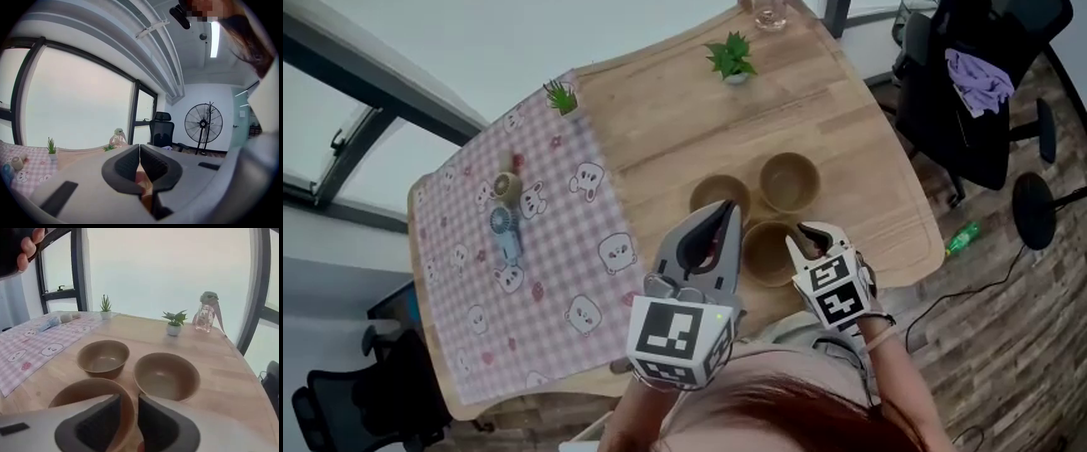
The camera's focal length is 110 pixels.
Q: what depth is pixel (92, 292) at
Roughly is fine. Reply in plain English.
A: 108 centimetres or so.
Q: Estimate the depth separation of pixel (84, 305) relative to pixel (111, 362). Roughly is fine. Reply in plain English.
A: Estimated 86 centimetres.
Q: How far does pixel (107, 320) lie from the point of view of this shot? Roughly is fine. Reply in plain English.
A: Somewhere near 58 centimetres.
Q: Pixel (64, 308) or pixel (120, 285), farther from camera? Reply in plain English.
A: pixel (64, 308)
